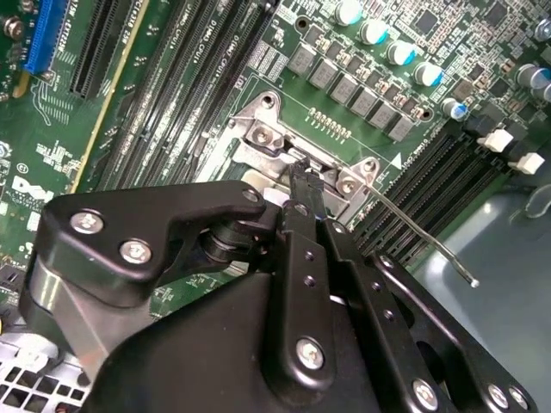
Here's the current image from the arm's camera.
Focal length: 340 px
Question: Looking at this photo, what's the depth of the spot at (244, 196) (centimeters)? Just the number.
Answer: 11.6

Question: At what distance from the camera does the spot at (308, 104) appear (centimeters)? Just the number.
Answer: 14.6

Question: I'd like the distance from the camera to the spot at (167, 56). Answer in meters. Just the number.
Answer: 0.134

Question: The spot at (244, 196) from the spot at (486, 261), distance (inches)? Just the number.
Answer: 4.9

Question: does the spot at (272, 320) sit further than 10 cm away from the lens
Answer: no

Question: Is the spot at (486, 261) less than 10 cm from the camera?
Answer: no

